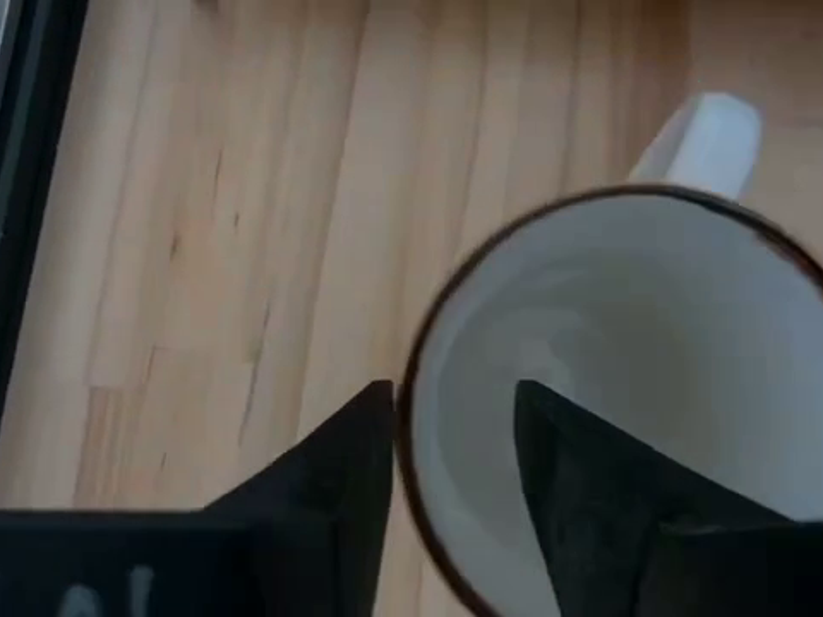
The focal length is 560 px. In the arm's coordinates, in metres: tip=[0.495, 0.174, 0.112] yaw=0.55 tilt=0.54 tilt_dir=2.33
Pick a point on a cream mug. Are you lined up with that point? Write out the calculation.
Cream mug: at (650, 395)
Going straight down, the gripper lands at: (466, 410)
Offset right in the image ≈ 0.040 m
Offset up in the image ≈ 0.002 m
Image right, in the arm's axes = (cos(yaw), sin(yaw)) = (cos(0.55), sin(0.55)) = (0.853, 0.523)
Image up, in the arm's axes = (-sin(yaw), cos(yaw)) = (-0.523, 0.853)
Move = offset right * image right + offset up * image up = 0.040 * (0.853, 0.523) + 0.002 * (-0.523, 0.853) = (0.033, 0.023) m
New position = tip + move = (0.495, 0.174) + (0.033, 0.023) = (0.528, 0.197) m
Distance to move = sqrt(0.033^2 + 0.023^2) = 0.040 m
Lined up (within 0.02 m)? 0.040 >= 0.02, so no
